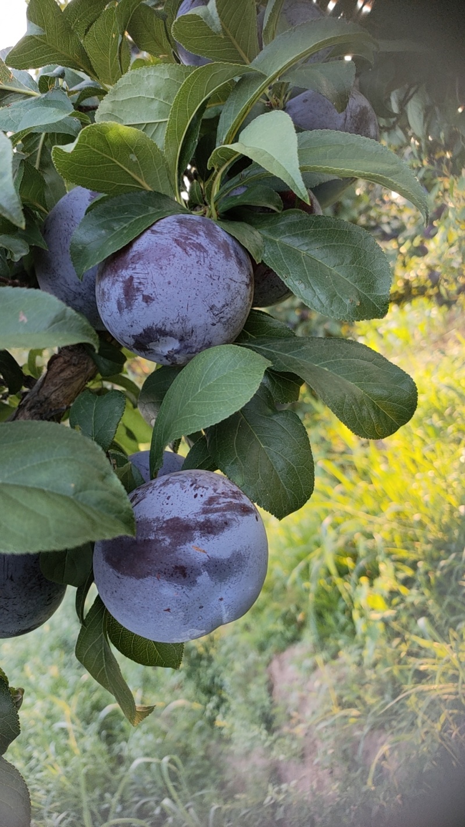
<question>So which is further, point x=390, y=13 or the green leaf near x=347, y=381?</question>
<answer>Point x=390, y=13.</answer>
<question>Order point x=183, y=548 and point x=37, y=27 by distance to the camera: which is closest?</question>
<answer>Point x=183, y=548.</answer>
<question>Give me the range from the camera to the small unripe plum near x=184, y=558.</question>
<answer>26.9 cm.</answer>
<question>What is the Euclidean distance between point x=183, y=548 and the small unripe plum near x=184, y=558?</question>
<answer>0.3 cm.</answer>
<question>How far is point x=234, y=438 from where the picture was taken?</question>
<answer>30.0 cm.</answer>
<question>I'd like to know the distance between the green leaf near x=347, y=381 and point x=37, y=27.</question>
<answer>17.5 cm.</answer>
